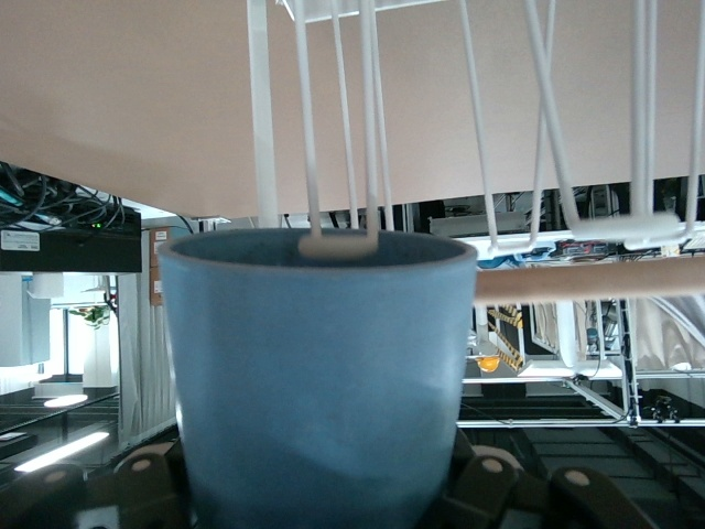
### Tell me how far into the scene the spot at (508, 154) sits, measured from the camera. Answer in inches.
22.6 inches

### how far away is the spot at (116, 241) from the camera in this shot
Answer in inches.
31.4 inches

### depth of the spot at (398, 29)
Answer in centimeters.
28.5 centimeters

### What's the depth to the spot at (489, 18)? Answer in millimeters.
278 millimeters

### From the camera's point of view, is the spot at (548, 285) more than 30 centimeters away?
no

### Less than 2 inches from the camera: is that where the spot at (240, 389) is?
no

